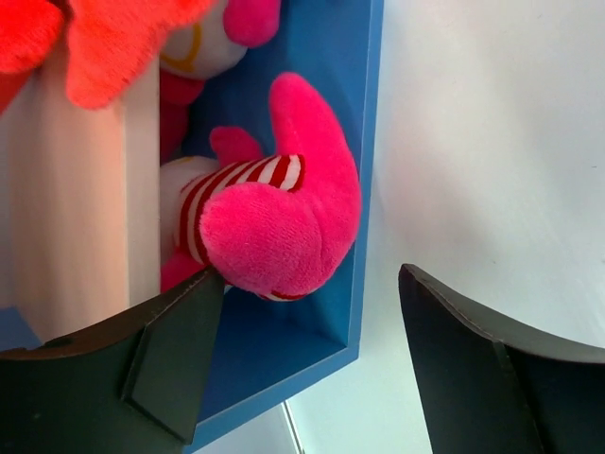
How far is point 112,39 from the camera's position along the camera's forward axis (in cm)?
8.7

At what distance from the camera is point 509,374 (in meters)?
0.065

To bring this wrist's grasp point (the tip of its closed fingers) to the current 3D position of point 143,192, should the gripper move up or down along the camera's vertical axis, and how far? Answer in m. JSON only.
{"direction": "up", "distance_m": 0.031}

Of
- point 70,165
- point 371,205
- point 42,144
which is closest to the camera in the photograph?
point 70,165

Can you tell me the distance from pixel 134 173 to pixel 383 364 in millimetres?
176

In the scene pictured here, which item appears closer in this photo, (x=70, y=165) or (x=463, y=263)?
(x=70, y=165)

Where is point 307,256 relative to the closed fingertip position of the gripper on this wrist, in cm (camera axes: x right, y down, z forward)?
(-0.1, -0.7, 0.5)

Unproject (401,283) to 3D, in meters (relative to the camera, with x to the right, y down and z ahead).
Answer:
(0.037, 0.022, 0.145)

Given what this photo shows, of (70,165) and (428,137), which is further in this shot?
(428,137)

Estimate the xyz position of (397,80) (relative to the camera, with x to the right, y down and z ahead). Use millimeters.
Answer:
(50, -81, 204)

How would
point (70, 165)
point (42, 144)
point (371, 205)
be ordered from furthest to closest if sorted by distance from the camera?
point (371, 205), point (42, 144), point (70, 165)

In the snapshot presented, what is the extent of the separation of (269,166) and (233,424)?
0.390 feet

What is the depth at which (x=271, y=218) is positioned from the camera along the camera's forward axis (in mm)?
143

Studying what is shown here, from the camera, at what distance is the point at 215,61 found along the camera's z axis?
0.762ft

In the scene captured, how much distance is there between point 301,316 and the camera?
0.248 metres

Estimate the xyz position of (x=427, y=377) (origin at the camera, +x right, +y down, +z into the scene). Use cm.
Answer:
(3.6, 4.5, 11.1)

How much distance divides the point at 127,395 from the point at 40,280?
168 millimetres

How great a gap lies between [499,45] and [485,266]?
0.103 meters

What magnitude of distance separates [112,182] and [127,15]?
0.180 ft

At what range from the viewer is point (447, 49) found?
0.604ft

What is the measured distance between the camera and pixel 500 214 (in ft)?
0.565

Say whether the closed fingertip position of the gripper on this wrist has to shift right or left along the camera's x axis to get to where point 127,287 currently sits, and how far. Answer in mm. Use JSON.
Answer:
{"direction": "left", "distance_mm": 61}

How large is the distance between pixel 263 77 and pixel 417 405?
0.234 m

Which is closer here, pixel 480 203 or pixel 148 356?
pixel 148 356

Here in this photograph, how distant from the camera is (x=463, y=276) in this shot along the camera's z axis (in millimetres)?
186

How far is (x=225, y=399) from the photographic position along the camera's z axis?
166 millimetres

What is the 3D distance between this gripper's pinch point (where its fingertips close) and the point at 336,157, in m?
0.065
